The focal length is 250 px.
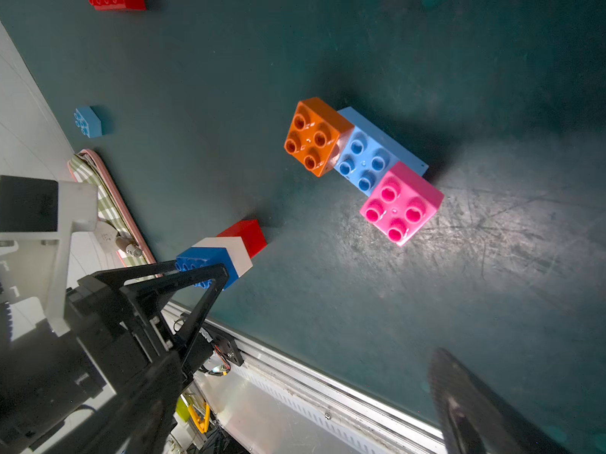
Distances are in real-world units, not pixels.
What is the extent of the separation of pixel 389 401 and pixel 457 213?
222mm

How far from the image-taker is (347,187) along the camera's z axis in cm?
20.2

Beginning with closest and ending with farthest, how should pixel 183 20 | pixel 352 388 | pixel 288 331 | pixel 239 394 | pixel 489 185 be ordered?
1. pixel 489 185
2. pixel 183 20
3. pixel 352 388
4. pixel 288 331
5. pixel 239 394

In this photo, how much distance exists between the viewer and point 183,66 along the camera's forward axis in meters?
0.250

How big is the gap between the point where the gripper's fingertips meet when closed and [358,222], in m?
0.134

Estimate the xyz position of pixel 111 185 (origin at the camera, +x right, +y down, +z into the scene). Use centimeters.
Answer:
(-37.6, -7.5, 48.8)

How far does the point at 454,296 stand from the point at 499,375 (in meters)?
0.067

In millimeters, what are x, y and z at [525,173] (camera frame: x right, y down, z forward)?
(117, -27, 137)

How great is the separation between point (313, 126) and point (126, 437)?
0.492 ft

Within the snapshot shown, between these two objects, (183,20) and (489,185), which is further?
(183,20)

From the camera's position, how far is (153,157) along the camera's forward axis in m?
0.361

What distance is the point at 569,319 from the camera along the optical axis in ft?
0.506

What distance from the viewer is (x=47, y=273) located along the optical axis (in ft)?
0.501

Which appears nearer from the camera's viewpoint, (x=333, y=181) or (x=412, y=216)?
(x=412, y=216)

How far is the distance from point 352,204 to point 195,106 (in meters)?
0.193

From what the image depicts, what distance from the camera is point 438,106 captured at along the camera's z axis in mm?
146

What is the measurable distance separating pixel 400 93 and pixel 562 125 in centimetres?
7.6

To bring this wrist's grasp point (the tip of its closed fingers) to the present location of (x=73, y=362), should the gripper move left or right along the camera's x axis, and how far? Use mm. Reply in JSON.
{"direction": "left", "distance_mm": 144}

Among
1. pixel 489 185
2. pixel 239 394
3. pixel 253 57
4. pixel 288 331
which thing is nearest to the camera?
pixel 489 185

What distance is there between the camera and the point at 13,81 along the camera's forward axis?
50.4cm

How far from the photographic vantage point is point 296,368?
0.378 meters

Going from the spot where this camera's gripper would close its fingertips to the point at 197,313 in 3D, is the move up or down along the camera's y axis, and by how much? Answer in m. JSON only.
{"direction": "down", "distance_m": 0.020}

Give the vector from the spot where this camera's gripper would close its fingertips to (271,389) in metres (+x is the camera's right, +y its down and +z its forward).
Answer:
(-0.055, 0.224, 0.368)

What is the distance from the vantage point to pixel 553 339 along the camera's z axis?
16.3cm

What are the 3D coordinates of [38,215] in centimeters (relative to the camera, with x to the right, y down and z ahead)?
(-16.0, -0.6, 14.9)

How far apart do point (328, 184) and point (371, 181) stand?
5.2cm

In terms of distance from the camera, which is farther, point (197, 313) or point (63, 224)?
point (197, 313)
